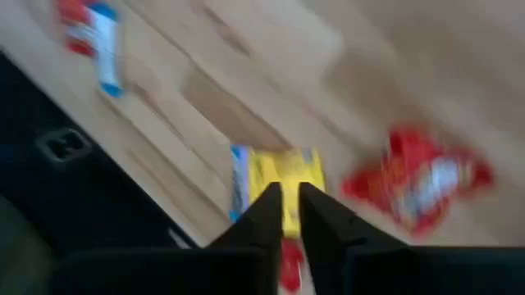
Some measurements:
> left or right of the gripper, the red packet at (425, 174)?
Right.
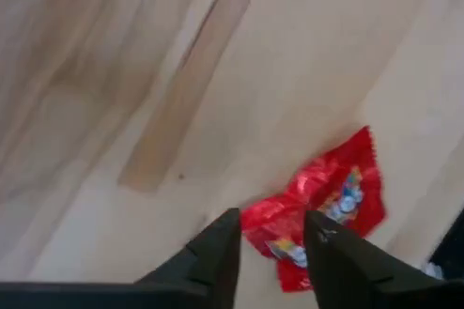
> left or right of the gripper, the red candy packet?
Right.
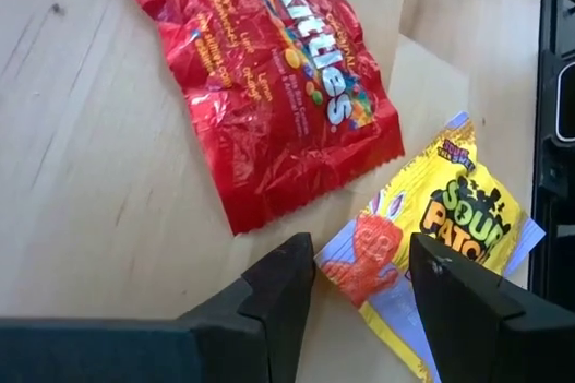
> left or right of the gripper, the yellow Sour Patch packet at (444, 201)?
Right.
